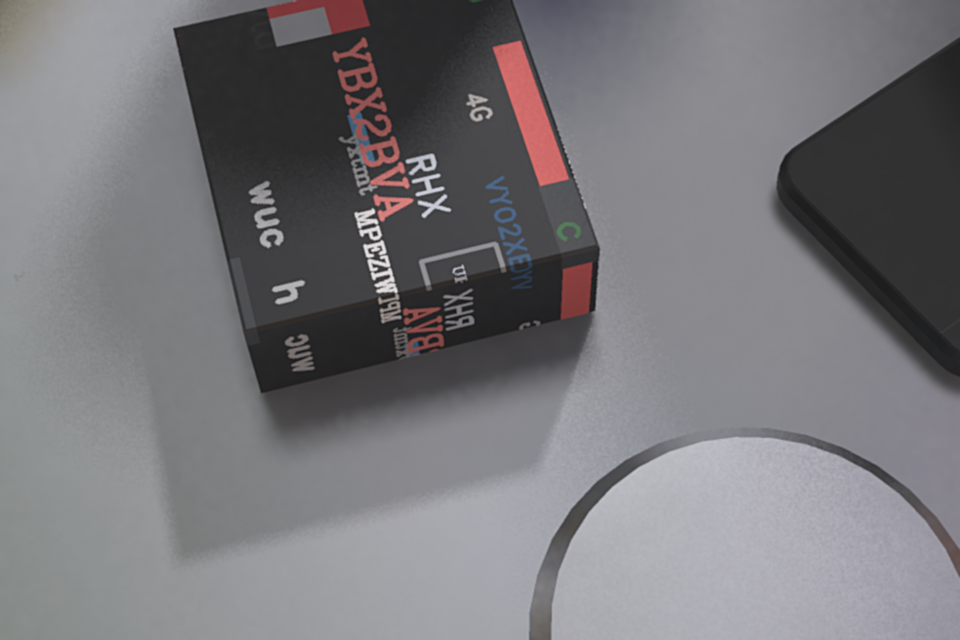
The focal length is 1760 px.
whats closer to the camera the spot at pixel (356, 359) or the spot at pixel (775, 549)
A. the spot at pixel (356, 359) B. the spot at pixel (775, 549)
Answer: B
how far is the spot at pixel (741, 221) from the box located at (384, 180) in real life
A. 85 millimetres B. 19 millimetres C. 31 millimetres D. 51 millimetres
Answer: A
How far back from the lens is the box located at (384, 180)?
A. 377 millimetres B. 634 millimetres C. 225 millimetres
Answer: A
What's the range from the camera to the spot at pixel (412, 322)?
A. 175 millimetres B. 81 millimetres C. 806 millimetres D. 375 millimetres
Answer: D
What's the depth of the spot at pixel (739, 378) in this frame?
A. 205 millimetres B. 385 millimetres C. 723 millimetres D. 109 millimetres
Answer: B
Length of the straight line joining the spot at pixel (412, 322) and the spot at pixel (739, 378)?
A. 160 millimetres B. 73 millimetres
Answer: B
